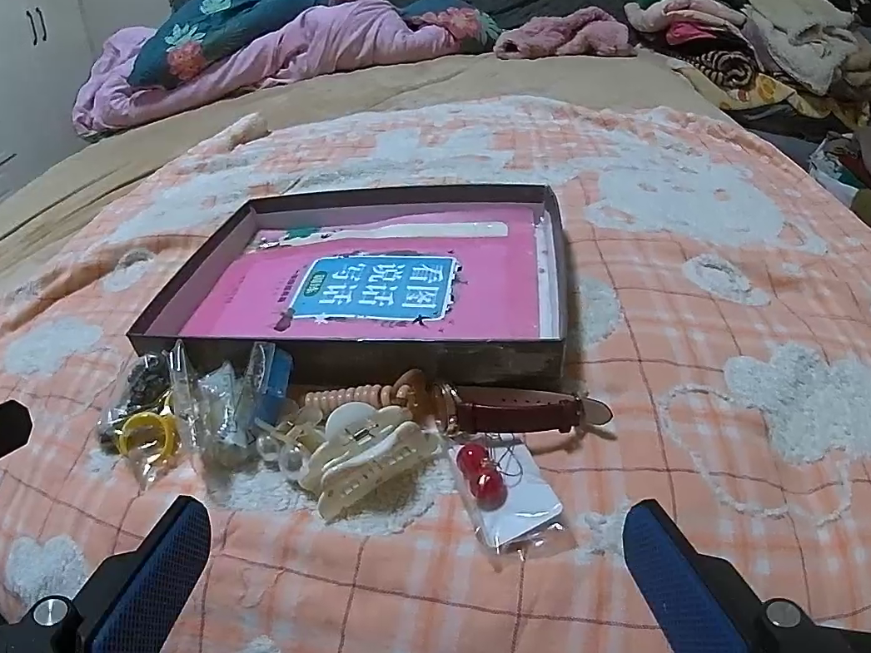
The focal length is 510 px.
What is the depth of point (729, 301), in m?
0.335
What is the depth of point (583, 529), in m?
0.229
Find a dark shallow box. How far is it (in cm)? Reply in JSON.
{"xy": [326, 362], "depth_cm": 31.1}
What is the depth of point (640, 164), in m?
0.567
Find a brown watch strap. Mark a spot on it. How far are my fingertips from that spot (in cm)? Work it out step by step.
Where the fingertips would meet: at (421, 504), depth ~ 12.9 cm
Brown watch strap: at (479, 407), depth ~ 27.4 cm
Ahead = object depth - fingertip depth = 27.4 - 12.9 = 14.5 cm
Right of the fingertips ~ 3.2 cm
Down from the fingertips ~ -1.3 cm
Distance = sqrt(ahead**2 + right**2 + down**2) = sqrt(14.5**2 + 3.2**2 + (-1.3)**2) = 14.9 cm
